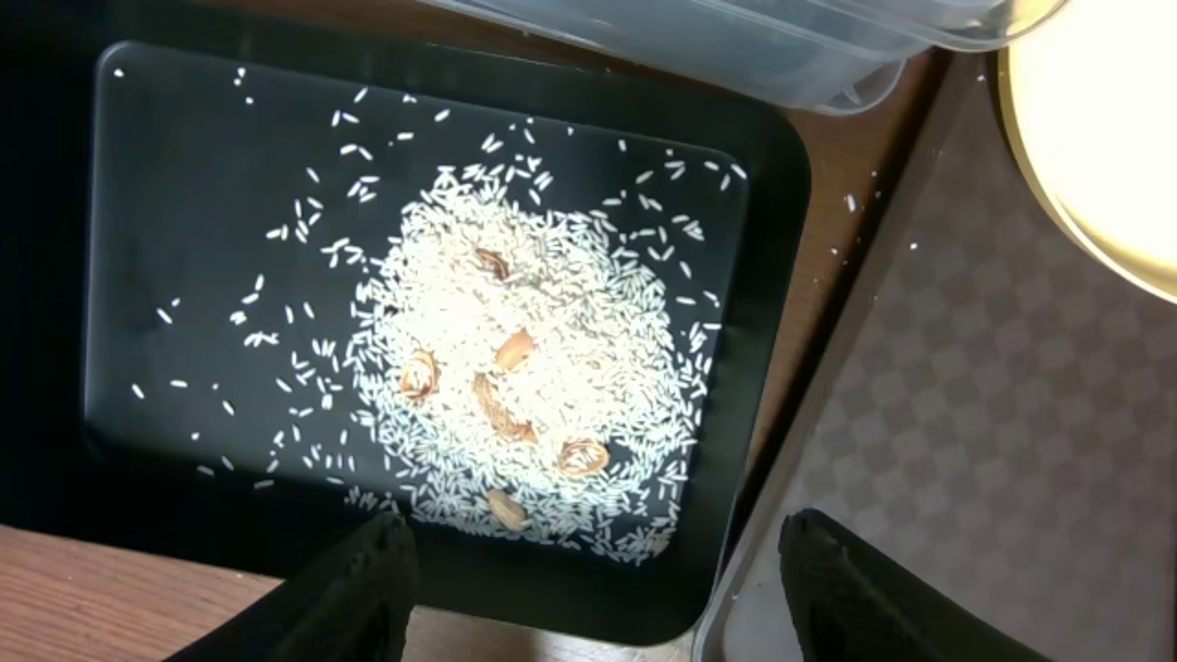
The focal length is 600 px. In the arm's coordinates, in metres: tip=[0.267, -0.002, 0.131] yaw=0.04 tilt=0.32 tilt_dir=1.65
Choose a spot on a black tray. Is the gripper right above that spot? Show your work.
Black tray: pixel (166, 219)
Going straight down, the gripper lands at: (595, 371)
Error right in the picture ≈ -0.167 m
Error up in the picture ≈ 0.057 m
Picture right, in the arm's axes = (cos(yaw), sin(yaw)) = (cos(0.04), sin(0.04)) = (0.999, 0.040)
Picture up, in the arm's axes = (-sin(yaw), cos(yaw)) = (-0.040, 0.999)
Move = error right · picture right + error up · picture up = -0.167 · (0.999, 0.040) + 0.057 · (-0.040, 0.999) = (-0.169, 0.050) m
New position = tip + move = (0.267, -0.002) + (-0.169, 0.050) = (0.098, 0.048) m
Length of the move = √((-0.169)² + 0.050²) = 0.176 m
Lined up (within 0.02 m)? 0.176 ≥ 0.02, so no
